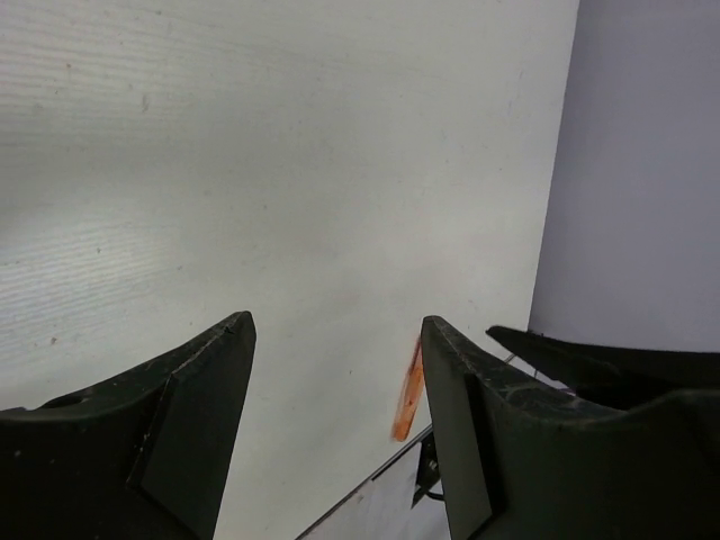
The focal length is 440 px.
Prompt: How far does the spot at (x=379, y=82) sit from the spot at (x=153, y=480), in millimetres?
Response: 312 millimetres

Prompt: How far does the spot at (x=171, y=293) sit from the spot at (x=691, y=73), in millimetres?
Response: 698 millimetres

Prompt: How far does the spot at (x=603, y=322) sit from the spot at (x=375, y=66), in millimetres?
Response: 616 millimetres

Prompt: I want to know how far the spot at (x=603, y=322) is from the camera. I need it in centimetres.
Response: 72.7 centimetres

